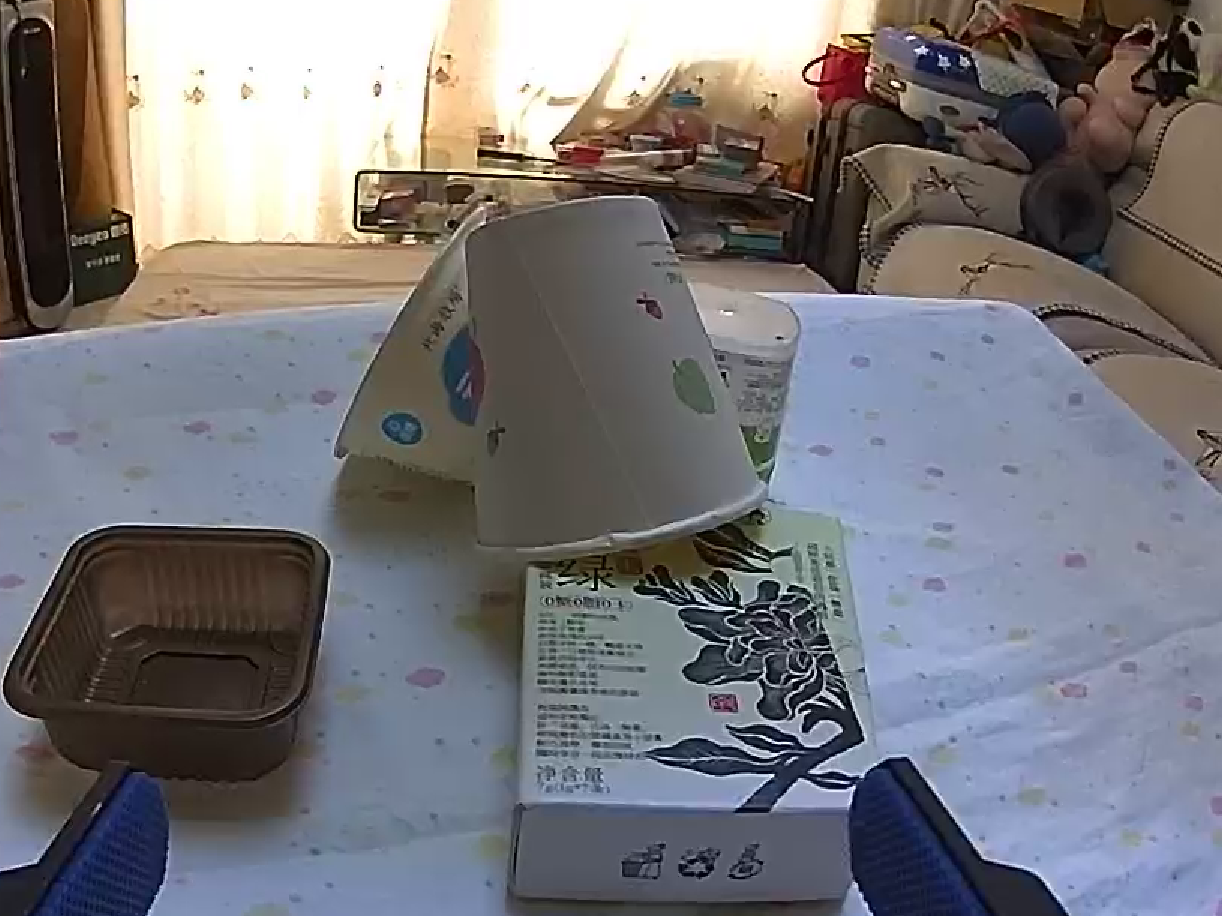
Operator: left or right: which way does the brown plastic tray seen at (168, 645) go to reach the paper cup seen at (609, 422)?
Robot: right
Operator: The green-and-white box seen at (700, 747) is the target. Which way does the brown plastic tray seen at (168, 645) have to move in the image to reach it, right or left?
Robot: right
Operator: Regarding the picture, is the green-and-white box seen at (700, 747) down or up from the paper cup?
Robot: down
